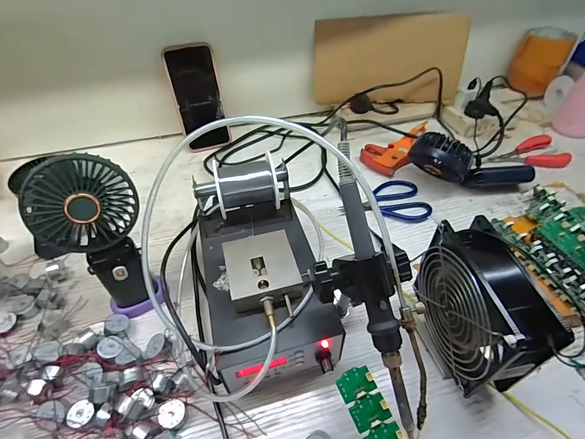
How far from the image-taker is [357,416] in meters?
0.270

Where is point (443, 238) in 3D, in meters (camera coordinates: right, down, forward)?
(0.134, 0.016, 0.295)

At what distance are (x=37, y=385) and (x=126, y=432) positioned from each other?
102 millimetres

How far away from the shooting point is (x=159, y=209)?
0.496 meters

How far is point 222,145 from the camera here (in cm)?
59.1

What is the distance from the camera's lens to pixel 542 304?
24.0 centimetres

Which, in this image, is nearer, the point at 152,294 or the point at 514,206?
the point at 152,294

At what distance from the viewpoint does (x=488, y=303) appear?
0.800 ft

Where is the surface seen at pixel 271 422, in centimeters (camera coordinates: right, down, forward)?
(-1.9, 18.3, 30.4)

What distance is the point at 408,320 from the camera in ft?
0.763

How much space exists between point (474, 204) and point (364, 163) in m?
0.175

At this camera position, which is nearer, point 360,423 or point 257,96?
point 360,423

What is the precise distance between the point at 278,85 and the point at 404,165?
0.295 meters

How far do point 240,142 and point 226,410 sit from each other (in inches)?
16.91

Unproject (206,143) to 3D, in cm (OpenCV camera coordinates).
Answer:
(-15.3, -13.5, 58.9)

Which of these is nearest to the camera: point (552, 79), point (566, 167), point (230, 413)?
point (230, 413)

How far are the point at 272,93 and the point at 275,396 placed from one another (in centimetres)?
54.5

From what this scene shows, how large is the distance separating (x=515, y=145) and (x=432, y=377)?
436 millimetres

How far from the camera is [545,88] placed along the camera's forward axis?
64.4 cm

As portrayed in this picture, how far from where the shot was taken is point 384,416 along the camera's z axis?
0.266 meters

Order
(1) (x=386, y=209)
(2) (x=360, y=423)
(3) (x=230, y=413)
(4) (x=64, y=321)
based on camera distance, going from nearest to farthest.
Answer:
(2) (x=360, y=423) < (3) (x=230, y=413) < (4) (x=64, y=321) < (1) (x=386, y=209)

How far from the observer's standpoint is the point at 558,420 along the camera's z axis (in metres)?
0.295

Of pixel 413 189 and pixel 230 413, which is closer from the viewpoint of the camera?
pixel 230 413
